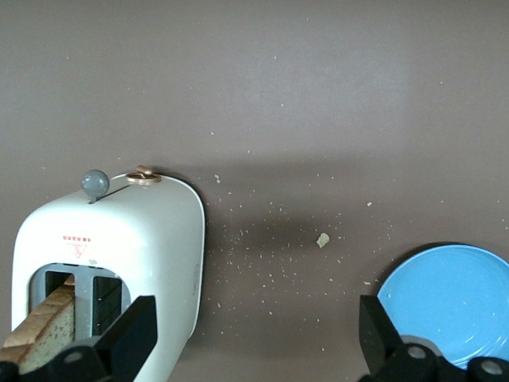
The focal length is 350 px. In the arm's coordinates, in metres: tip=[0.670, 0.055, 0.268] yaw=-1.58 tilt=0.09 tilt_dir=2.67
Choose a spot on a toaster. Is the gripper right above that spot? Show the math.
Toaster: pixel (129, 239)
Where the gripper would land: (281, 184)
Error right in the picture ≈ -0.121 m
Error up in the picture ≈ -0.012 m
Picture right, in the arm's axes = (cos(yaw), sin(yaw)) = (cos(-1.58), sin(-1.58)) = (-0.009, -1.000)
Picture up, in the arm's axes = (-sin(yaw), cos(yaw)) = (1.000, -0.009)
Move = error right × picture right + error up × picture up = -0.121 × (-0.009, -1.000) + (-0.012) × (1.000, -0.009) = (-0.011, 0.121) m
Goal = tip + move = (0.670, 0.055) + (-0.011, 0.121) = (0.659, 0.176) m
Distance to move = √((-0.011)² + 0.121²) = 0.121 m
Lined up (within 0.02 m)? 0.121 ≥ 0.02, so no
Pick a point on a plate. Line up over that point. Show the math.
Plate: pixel (457, 297)
Where the gripper would land: (281, 184)
Error right in the picture ≈ 0.227 m
Error up in the picture ≈ -0.152 m
Picture right, in the arm's axes = (cos(yaw), sin(yaw)) = (cos(-1.58), sin(-1.58)) = (-0.009, -1.000)
Picture up, in the arm's axes = (-sin(yaw), cos(yaw)) = (1.000, -0.009)
Move = error right × picture right + error up × picture up = 0.227 × (-0.009, -1.000) + (-0.152) × (1.000, -0.009) = (-0.154, -0.226) m
Goal = tip + move = (0.670, 0.055) + (-0.154, -0.226) = (0.516, -0.171) m
Distance to move = √((-0.154)² + (-0.226)²) = 0.273 m
Already lined up (within 0.02 m)? 0.273 ≥ 0.02, so no
